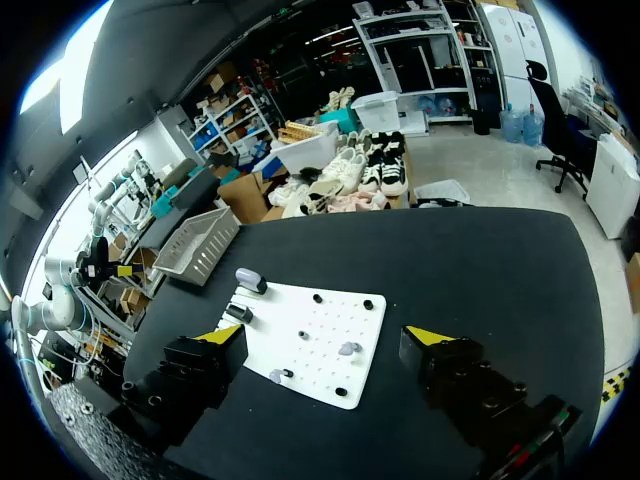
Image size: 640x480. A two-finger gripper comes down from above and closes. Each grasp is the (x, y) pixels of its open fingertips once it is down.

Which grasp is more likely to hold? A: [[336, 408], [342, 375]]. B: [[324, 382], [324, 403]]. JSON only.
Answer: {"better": "A", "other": "misses"}

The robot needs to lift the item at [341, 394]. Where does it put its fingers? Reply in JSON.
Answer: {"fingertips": [[339, 404], [343, 380]]}

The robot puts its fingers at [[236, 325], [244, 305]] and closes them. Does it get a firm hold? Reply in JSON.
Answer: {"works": true}

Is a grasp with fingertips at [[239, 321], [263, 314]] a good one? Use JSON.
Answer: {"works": false, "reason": "finger_hits_object"}

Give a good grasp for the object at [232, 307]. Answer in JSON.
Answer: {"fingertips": [[238, 327], [245, 304]]}

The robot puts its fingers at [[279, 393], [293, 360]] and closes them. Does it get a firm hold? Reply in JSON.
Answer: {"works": false, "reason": "blocked"}

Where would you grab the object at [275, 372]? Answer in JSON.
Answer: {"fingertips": [[271, 367], [296, 393]]}

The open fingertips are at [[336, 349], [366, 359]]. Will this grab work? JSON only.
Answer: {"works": true}

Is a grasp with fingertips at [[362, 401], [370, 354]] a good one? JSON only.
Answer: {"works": false, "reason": "misses"}

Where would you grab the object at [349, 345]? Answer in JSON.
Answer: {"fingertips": [[340, 365], [362, 340]]}

